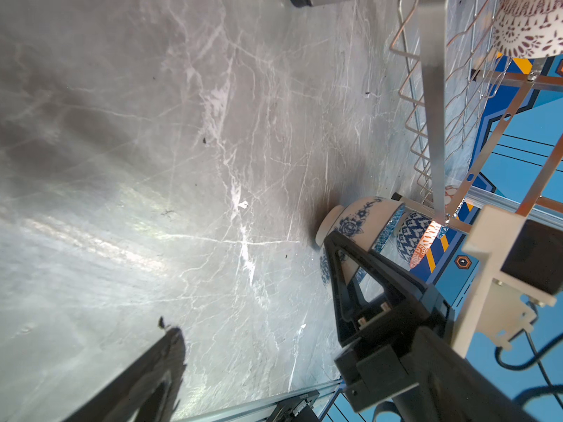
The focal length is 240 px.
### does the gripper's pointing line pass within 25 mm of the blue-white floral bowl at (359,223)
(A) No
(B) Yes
A

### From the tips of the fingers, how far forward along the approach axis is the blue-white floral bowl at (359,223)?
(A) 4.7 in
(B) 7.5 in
A

